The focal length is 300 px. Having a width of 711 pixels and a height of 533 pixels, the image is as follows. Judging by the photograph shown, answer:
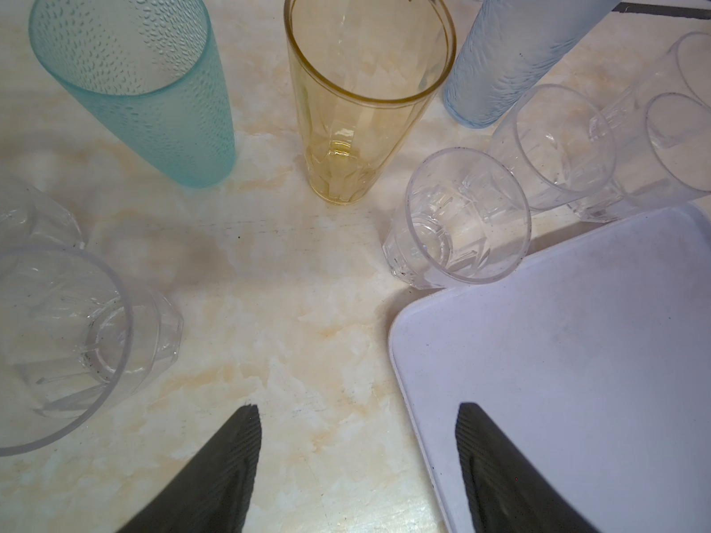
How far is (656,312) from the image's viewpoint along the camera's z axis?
294 mm

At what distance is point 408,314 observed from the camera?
252 mm

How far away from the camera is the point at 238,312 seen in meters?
0.23

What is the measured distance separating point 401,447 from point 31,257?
0.25 metres

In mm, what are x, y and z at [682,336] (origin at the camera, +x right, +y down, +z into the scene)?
(321, 65, 293)

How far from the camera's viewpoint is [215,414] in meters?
0.22

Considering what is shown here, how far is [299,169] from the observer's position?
10.42 inches

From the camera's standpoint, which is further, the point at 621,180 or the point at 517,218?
the point at 621,180

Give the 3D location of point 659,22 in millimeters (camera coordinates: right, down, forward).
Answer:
(421, -316, 395)

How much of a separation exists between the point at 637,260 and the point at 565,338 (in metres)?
0.12

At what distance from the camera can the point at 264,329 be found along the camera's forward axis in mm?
234

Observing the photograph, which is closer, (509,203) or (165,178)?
(509,203)

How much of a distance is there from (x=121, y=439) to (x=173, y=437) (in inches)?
1.28

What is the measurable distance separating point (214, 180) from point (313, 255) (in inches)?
3.82

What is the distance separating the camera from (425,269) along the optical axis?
0.609 ft

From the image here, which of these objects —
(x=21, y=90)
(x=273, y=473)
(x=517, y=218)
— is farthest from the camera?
(x=21, y=90)

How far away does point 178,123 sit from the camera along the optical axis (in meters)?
0.16
